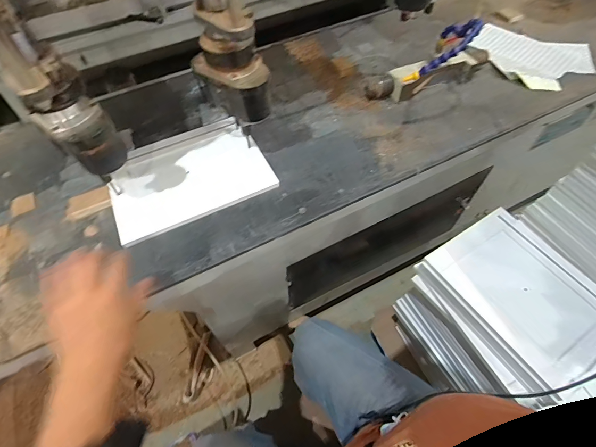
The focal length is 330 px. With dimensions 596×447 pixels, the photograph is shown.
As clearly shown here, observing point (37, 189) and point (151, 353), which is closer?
point (37, 189)

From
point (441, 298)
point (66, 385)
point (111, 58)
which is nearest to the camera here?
point (66, 385)

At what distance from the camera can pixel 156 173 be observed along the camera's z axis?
0.632 metres

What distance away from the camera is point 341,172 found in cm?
63.7

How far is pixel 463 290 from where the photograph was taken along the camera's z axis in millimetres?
606

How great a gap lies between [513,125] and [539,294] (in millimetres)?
342

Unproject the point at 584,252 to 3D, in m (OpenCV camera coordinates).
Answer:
(0.511, 0.052, 0.608)

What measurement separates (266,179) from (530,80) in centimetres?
63.9

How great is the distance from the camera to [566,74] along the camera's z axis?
2.587 ft

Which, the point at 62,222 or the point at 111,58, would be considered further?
the point at 111,58

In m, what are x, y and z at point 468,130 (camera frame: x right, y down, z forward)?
(0.349, -0.192, 0.695)

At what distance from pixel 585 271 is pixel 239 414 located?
3.260 ft

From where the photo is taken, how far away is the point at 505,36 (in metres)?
0.895

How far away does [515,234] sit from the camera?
26.44 inches

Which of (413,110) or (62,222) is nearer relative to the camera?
(62,222)

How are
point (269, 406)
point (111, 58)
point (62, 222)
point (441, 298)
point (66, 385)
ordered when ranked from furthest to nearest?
point (269, 406)
point (111, 58)
point (441, 298)
point (62, 222)
point (66, 385)

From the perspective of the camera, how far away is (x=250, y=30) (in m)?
0.440

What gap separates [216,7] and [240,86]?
0.108 metres

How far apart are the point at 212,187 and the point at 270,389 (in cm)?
81.1

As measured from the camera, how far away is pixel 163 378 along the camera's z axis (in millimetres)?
1153

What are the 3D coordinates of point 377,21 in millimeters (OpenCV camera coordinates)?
(216, -558, 924)

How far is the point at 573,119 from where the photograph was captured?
3.228 ft

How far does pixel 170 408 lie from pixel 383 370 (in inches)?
32.21
